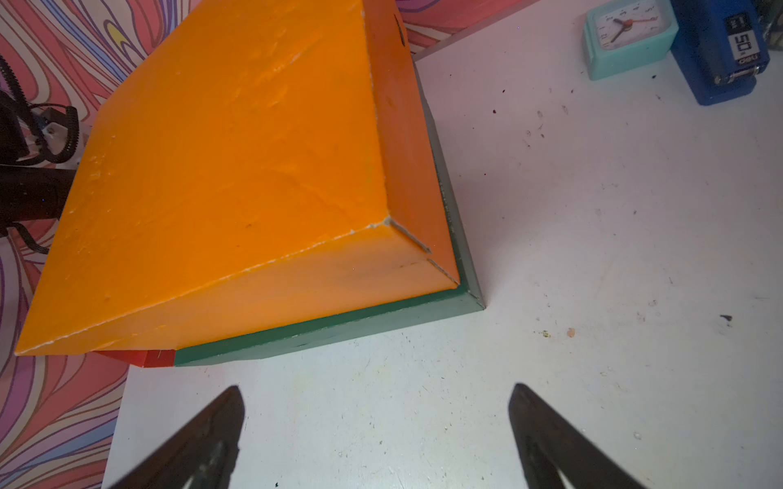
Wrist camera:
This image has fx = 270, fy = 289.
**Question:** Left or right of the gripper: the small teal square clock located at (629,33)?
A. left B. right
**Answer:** B.

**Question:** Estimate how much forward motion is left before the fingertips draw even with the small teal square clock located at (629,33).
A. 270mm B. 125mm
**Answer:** A.

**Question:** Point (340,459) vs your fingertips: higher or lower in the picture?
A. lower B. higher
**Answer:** A.

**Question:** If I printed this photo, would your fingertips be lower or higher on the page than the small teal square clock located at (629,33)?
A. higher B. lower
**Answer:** B.

